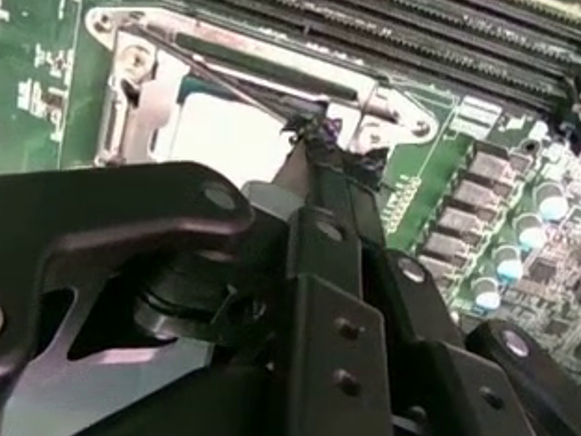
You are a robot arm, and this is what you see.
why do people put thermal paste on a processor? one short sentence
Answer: It fills tiny air gaps so heat moves better into the cooler.
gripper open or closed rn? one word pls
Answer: Closed
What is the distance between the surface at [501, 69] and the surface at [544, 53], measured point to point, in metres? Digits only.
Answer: 0.011
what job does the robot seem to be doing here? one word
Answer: Assembly
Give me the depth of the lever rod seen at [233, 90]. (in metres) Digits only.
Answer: 0.206
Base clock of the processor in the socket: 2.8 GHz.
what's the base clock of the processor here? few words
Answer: 2.8 GHz
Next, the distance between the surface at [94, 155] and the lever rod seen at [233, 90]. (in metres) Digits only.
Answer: 0.055
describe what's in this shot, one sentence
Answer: A black gripper reaches over a green circuit board, with its fingertips near a metal-framed CPU socket and long black slots along the top.
